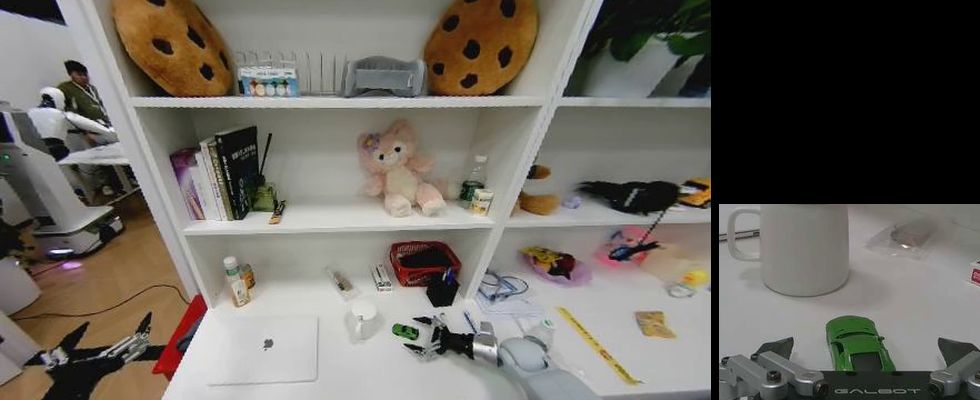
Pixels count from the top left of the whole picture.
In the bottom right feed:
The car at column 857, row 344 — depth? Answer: About 8.1 in
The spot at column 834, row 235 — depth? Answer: About 11.3 in
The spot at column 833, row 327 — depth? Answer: About 9.1 in
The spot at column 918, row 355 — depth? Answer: About 9.4 in
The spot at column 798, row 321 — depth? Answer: About 10.6 in
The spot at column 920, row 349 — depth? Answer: About 9.6 in
